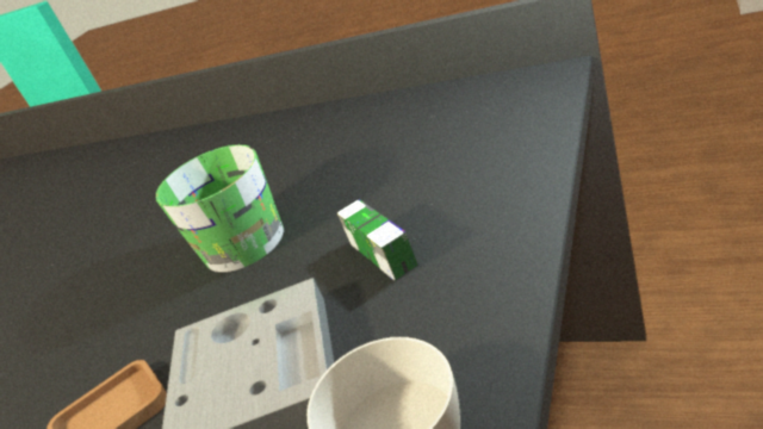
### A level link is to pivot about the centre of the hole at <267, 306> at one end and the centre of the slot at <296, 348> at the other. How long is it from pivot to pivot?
8.8cm.

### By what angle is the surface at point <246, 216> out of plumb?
6°.

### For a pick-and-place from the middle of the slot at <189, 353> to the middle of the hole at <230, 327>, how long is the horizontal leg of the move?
4.9cm.

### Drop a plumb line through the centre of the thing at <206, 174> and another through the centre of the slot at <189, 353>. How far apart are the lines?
23.8cm.

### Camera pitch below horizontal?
32°.

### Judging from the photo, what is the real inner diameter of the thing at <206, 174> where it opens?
13.2cm.

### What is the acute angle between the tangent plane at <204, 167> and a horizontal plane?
85°.

